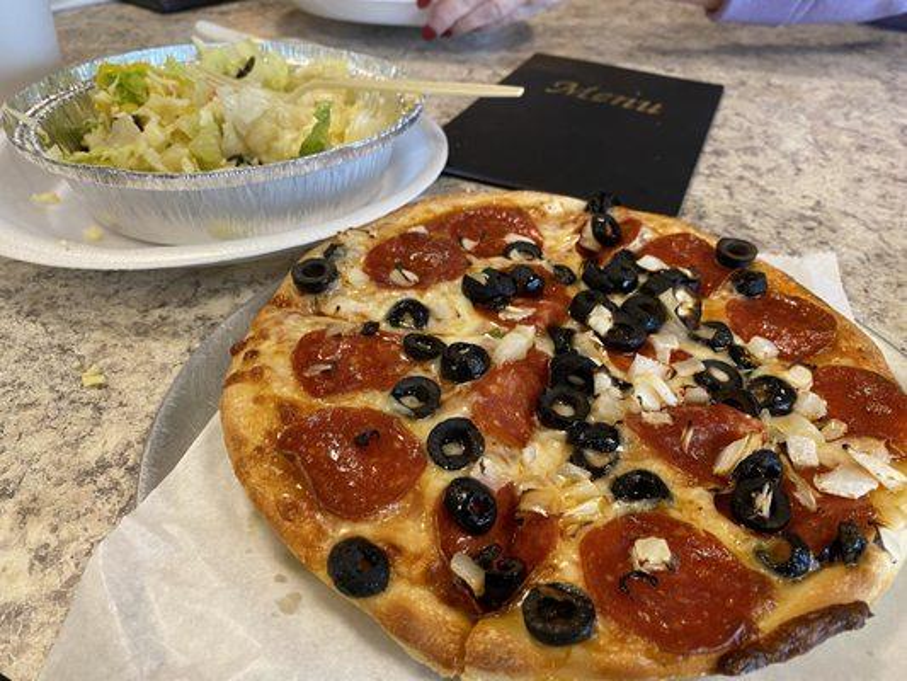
[INFO] range to the pepperoni slice near (676, 595) (cm): 34.6
[INFO] real distance the pepperoni slice near (676, 595) to the black olive slice near (559, 613) (cm): 3.3
[INFO] far object the black olive slice near (559, 613) vs the salad near (222, 113): salad
[INFO] farthest of the spot at pixel (412, 390) and the spot at pixel (730, 147): spot at pixel (730, 147)
[INFO] spatial distance the spot at pixel (0, 411) to the salad near (222, 113) (cm): 14.7
